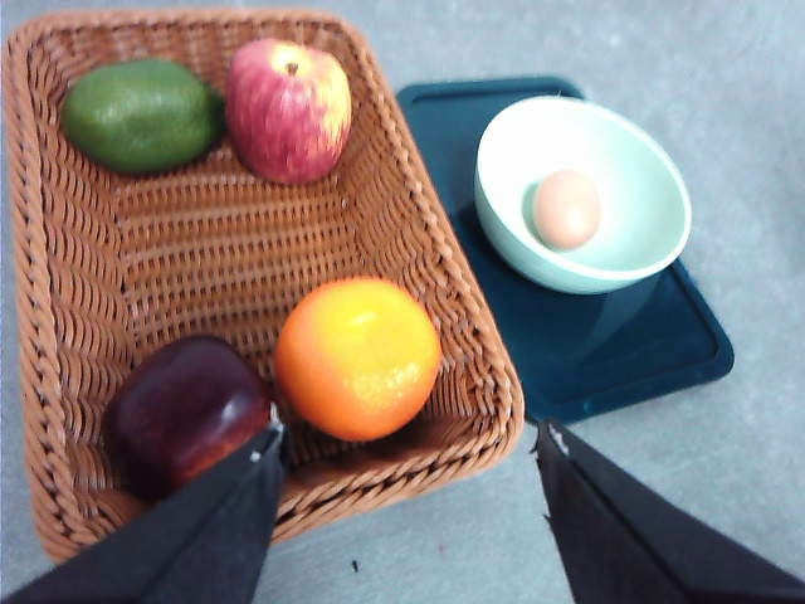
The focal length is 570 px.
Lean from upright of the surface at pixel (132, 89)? 74 degrees
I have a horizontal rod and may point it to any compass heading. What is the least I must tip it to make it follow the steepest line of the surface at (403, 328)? 8 degrees
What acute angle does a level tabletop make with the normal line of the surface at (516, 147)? 29 degrees
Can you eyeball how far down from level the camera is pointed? 59 degrees
